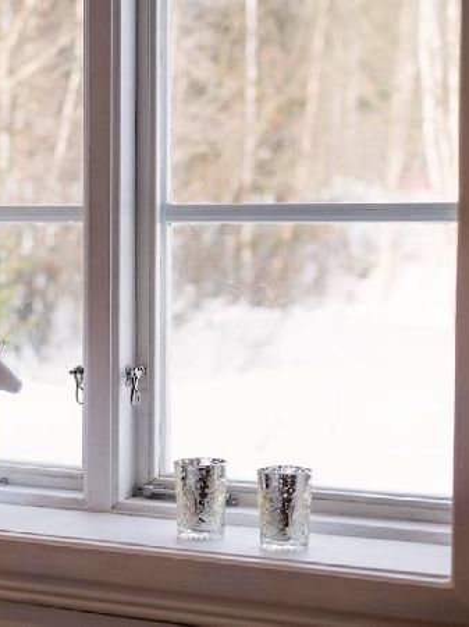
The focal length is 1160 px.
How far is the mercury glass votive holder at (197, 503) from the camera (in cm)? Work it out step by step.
Endpoints: (200, 456), (202, 540)
True span ≈ 11.5 cm
Apparent span = √((202 − 200)² + (540 − 456)²) = 84 px
Distance = focal length × true span ÷ apparent span = 1160 × 11.5 ÷ 84 = 158.8 cm
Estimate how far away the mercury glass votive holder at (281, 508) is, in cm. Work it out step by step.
Endpoints: (284, 464), (284, 552)
True span ≈ 11.7 cm
Apparent span = 552 − 464 = 88 px
Distance = focal length × true span ÷ apparent span = 1160 × 11.7 ÷ 88 = 154.2 cm
